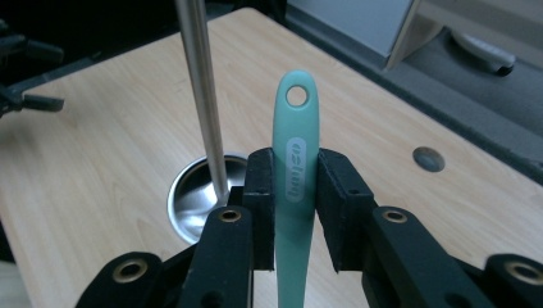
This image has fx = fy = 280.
Query: What is the Euclidean distance between pixel (x=334, y=44) and pixel (x=205, y=127)?
(A) 1.66 meters
(B) 3.12 meters
Result: A
Query: Range to pixel (x=341, y=22)?
(A) 0.98 meters
(B) 0.37 meters
(C) 1.61 meters
(D) 0.60 meters
Result: C
Query: How far back from the lens is pixel (x=334, y=44)?
(A) 1.71 meters
(B) 0.95 meters
Result: A
